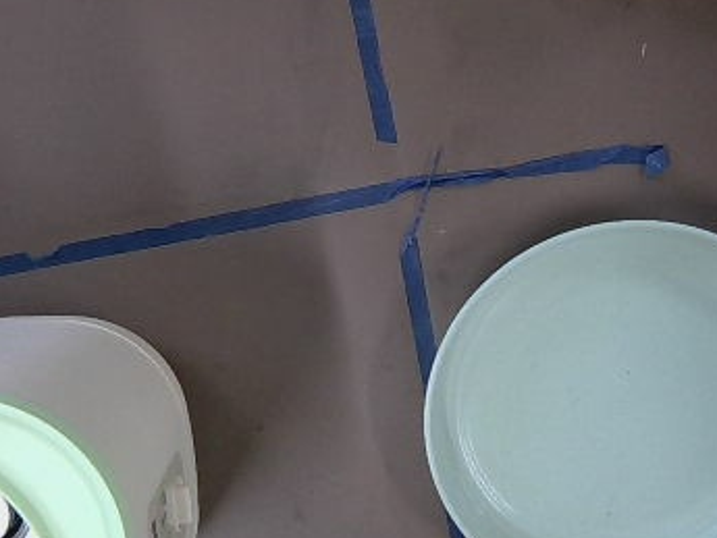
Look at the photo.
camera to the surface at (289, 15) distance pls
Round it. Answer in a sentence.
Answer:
Relative to the camera, the surface at (289, 15) sits at a depth of 46 cm.
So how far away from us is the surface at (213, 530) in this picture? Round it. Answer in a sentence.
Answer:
From the lens, the surface at (213, 530) is about 52 cm away.
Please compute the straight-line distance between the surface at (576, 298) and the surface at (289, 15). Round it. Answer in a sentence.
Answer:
Taking depth into account, the surface at (576, 298) and the surface at (289, 15) are 20 cm apart.
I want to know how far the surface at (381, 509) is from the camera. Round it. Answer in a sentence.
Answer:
Judging by eye, the surface at (381, 509) is 51 cm from the camera.
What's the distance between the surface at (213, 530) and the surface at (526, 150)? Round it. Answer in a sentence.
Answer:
The actual distance between the surface at (213, 530) and the surface at (526, 150) is close to 26 cm.
